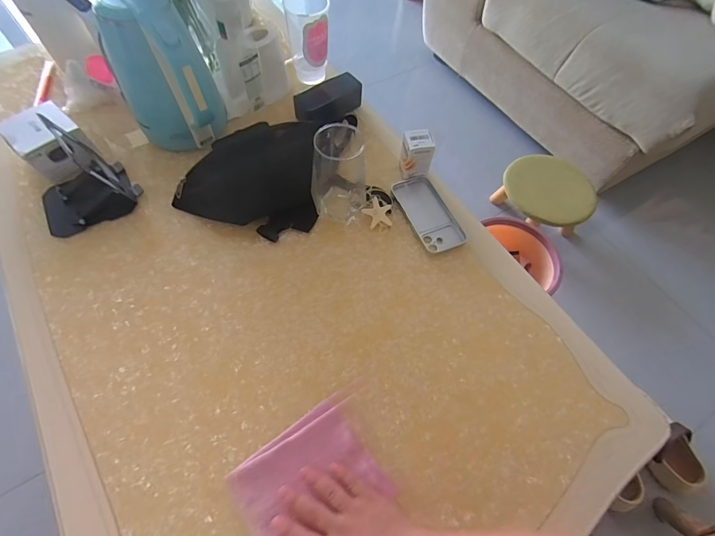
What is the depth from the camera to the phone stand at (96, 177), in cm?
61.2
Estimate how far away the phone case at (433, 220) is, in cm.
63.1
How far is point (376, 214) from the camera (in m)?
0.615
